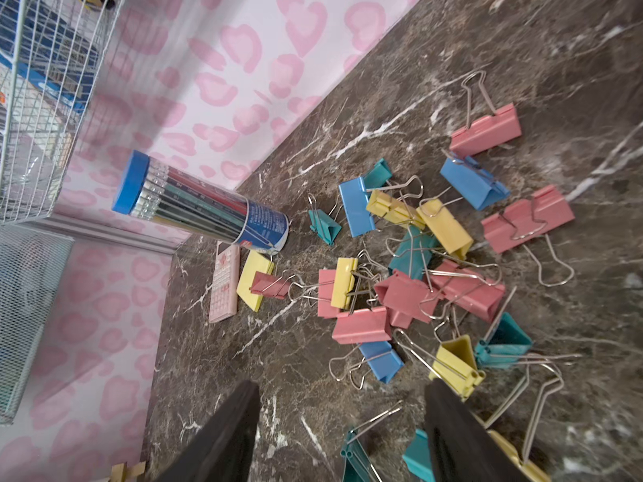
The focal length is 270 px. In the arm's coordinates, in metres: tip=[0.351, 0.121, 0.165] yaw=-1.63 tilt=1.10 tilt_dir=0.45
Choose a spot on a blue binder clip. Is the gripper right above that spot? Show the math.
Blue binder clip: pixel (354, 196)
Going straight down, the gripper lands at: (468, 386)
Offset right in the image ≈ -0.070 m
Offset up in the image ≈ 0.155 m
Image right, in the arm's axes = (cos(yaw), sin(yaw)) = (cos(-1.63), sin(-1.63)) = (-0.059, -0.998)
Image up, in the arm's axes = (-sin(yaw), cos(yaw)) = (0.998, -0.059)
Move = offset right × image right + offset up × image up = -0.070 × (-0.059, -0.998) + 0.155 × (0.998, -0.059) = (0.159, 0.061) m
New position = tip + move = (0.351, 0.121) + (0.159, 0.061) = (0.510, 0.182) m
Distance to move = √(0.159² + 0.061²) = 0.170 m
Lined up (within 0.02 m)? 0.170 ≥ 0.02, so no
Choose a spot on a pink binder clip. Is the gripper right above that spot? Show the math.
Pink binder clip: pixel (494, 129)
Going straight down, the gripper lands at: (468, 386)
Offset right in the image ≈ 0.051 m
Offset up in the image ≈ 0.175 m
Image right, in the arm's axes = (cos(yaw), sin(yaw)) = (cos(-1.63), sin(-1.63)) = (-0.059, -0.998)
Image up, in the arm's axes = (-sin(yaw), cos(yaw)) = (0.998, -0.059)
Move = offset right × image right + offset up × image up = 0.051 × (-0.059, -0.998) + 0.175 × (0.998, -0.059) = (0.172, -0.061) m
New position = tip + move = (0.351, 0.121) + (0.172, -0.061) = (0.523, 0.060) m
Distance to move = √(0.172² + (-0.061)²) = 0.182 m
Lined up (within 0.02 m)? 0.182 ≥ 0.02, so no
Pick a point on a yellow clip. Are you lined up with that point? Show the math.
Yellow clip: pixel (453, 238)
Going straight down, the gripper lands at: (468, 386)
Offset right in the image ≈ 0.006 m, after correcting for the viewing angle (in raw pixels, the point is left of the landing spot)
Offset up in the image ≈ 0.098 m
Image right, in the arm's axes = (cos(yaw), sin(yaw)) = (cos(-1.63), sin(-1.63)) = (-0.059, -0.998)
Image up, in the arm's axes = (-sin(yaw), cos(yaw)) = (0.998, -0.059)
Move = offset right × image right + offset up × image up = 0.006 × (-0.059, -0.998) + 0.098 × (0.998, -0.059) = (0.097, -0.012) m
New position = tip + move = (0.351, 0.121) + (0.097, -0.012) = (0.448, 0.109) m
Distance to move = √(0.097² + (-0.012)²) = 0.098 m
Lined up (within 0.02 m)? 0.098 ≥ 0.02, so no
